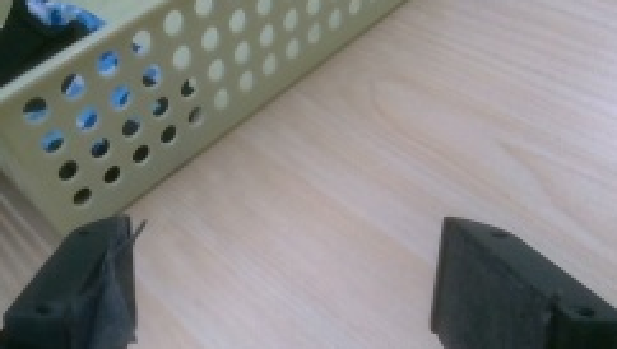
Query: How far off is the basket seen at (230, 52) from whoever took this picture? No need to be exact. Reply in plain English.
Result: The distance between the camera and the basket seen at (230, 52) comes out to 9 inches.
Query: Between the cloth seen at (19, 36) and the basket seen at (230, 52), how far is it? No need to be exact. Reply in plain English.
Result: As the crow flies, the basket seen at (230, 52) to the cloth seen at (19, 36) is 5 inches.
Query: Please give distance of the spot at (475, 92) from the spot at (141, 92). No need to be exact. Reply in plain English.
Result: The distance of the spot at (475, 92) from the spot at (141, 92) is about 6 inches.
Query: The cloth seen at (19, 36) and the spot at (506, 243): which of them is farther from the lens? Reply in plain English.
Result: As for the cloth seen at (19, 36) and the spot at (506, 243), the farther away is the cloth seen at (19, 36).
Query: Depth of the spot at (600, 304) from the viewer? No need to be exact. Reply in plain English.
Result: The depth of the spot at (600, 304) is 3 inches.
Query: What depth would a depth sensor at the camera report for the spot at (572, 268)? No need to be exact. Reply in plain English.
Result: From the lens, the spot at (572, 268) is about 8 inches away.
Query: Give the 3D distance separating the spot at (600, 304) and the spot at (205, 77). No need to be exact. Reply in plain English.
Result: A string stretched from the spot at (600, 304) to the spot at (205, 77) would measure 7 inches.
